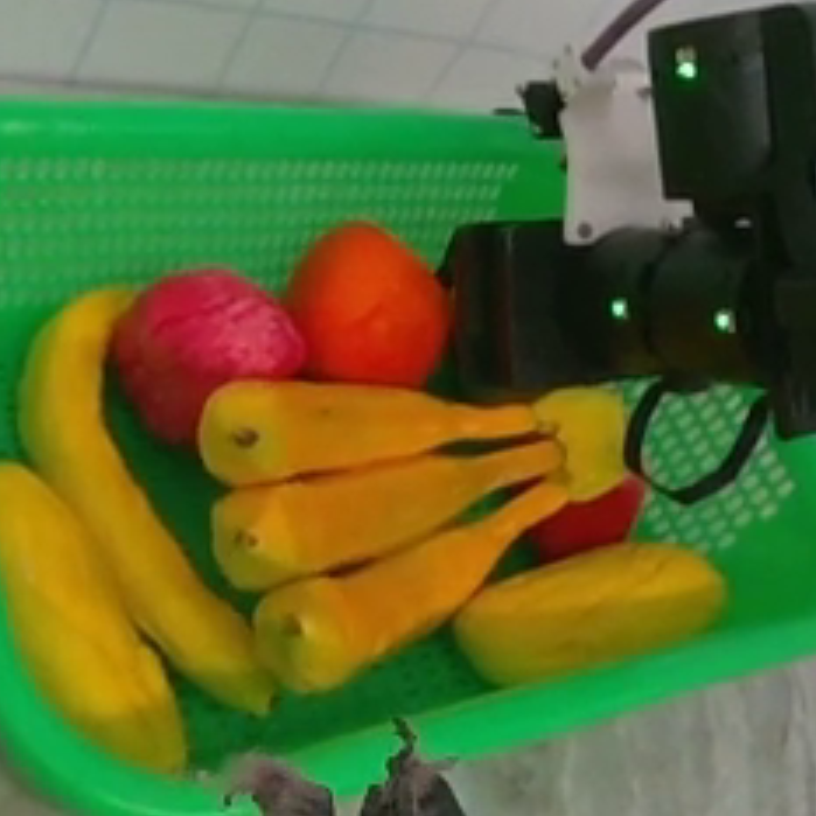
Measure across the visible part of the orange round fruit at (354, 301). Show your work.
Real span ≈ 6.4 cm
Edge pixels: (288, 297), (448, 309)
Span in the image = √((448 - 288)² + (309 - 297)²) = 160 px
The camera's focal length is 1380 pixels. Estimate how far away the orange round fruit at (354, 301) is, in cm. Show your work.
Distance = focal length · real span / span in the image = 1380 · 6.4 / 160 = 55.2 cm
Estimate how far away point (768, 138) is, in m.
0.431
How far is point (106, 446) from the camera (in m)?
0.491
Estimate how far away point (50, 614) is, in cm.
43.1
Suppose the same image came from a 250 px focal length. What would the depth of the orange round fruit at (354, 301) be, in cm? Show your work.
Distance = focal length · real span / span in the image = 250 · 6.4 / 160 = 10.0 cm
